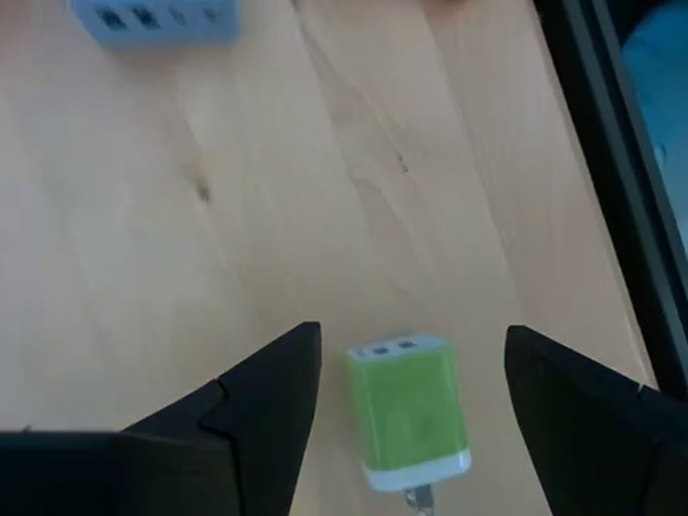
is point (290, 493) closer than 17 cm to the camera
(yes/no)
Yes.
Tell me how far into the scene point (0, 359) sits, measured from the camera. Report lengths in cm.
14.6 cm.
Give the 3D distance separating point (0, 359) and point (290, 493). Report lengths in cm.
Somewhere around 11.4 cm.
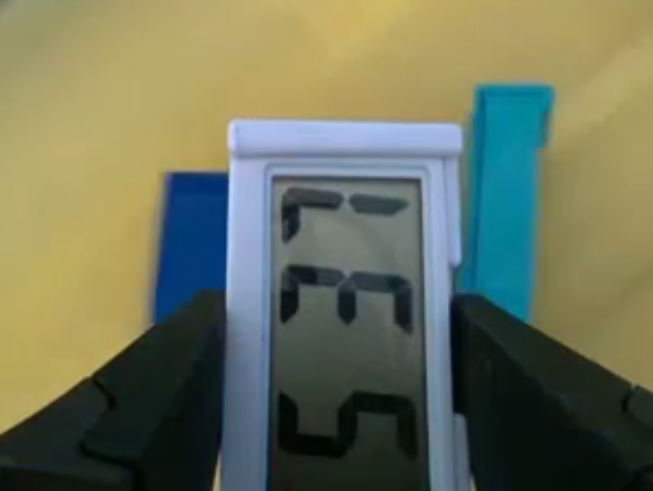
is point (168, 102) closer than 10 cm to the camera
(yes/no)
No.
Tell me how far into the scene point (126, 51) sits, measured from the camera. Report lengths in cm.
21.8 cm.
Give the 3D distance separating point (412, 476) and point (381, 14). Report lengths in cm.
Somewhere around 13.9 cm.
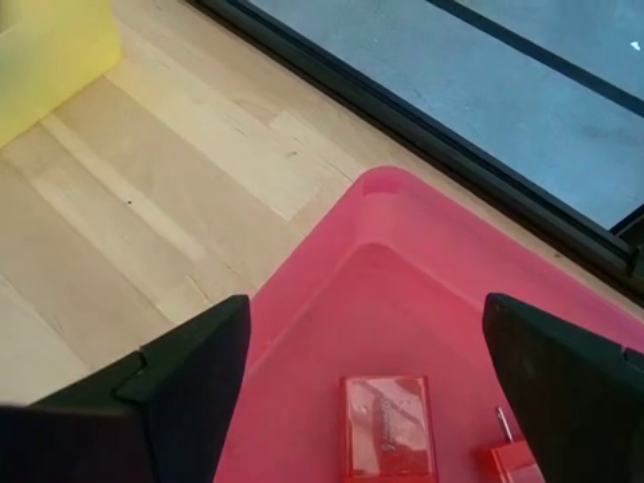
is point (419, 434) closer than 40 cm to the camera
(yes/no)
Yes.
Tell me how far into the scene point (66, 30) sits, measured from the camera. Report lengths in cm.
29.1 cm.
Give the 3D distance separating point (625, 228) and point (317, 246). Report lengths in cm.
Somewhere around 21.0 cm.
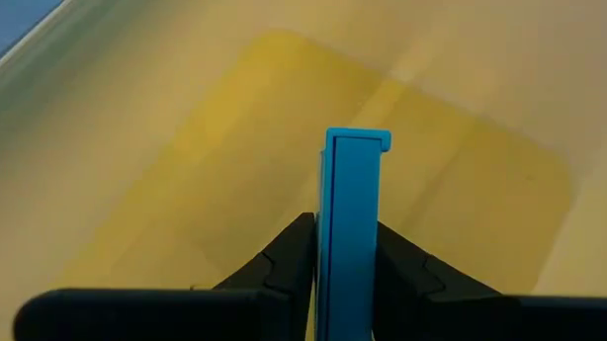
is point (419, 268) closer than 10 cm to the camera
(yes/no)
Yes.
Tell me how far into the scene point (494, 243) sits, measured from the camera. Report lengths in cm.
12.5 cm.
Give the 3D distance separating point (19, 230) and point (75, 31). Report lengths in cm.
Somewhere around 11.6 cm.
